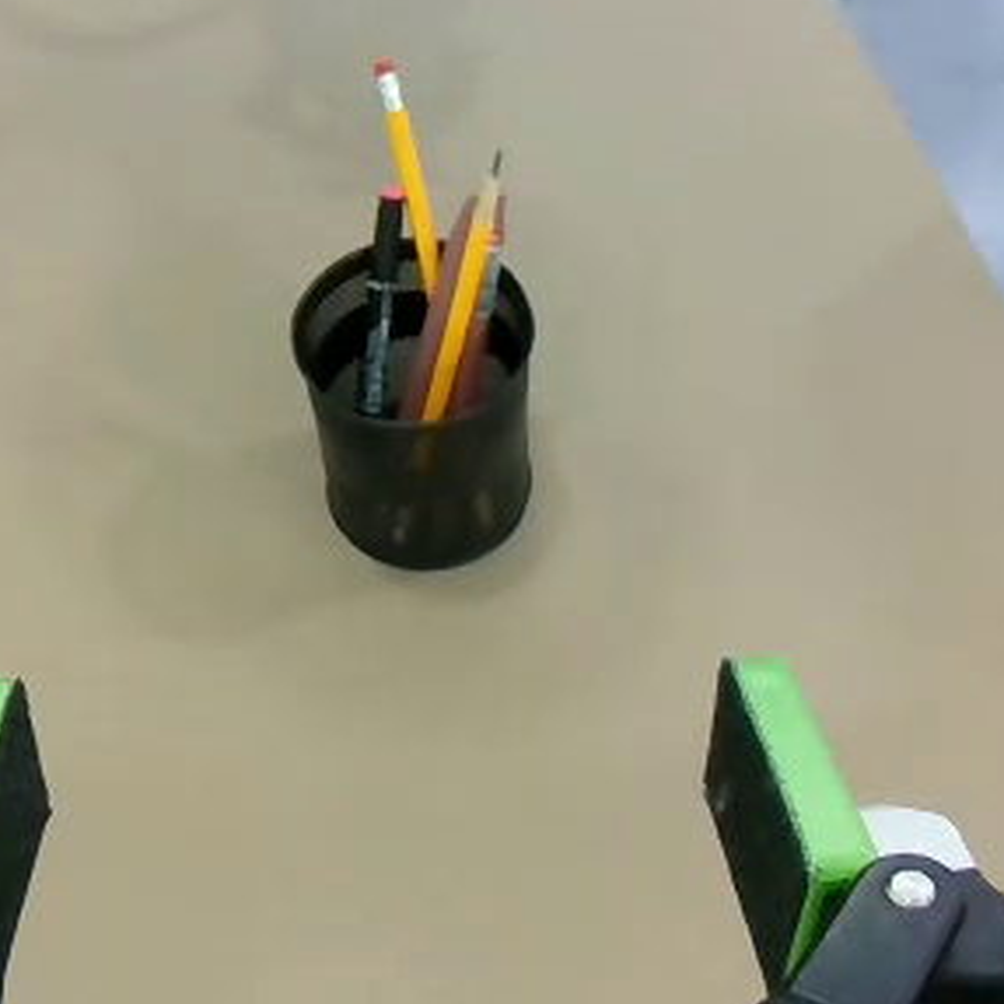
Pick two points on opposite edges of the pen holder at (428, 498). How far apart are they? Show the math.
Real size ≈ 12.1 cm
Edge pixels: (412, 243), (412, 568)
Size in the image = 568 − 243 = 325 px
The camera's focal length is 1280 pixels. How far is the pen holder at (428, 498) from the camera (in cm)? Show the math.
Distance = focal length × real size / size in the image = 1280 × 12.1 / 325 = 47.7 cm
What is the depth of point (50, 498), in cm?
52.0
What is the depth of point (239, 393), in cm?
54.4
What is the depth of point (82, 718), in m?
0.455
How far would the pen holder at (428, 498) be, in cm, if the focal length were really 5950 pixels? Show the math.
Distance = focal length × real size / size in the image = 5950 × 12.1 / 325 = 221.5 cm
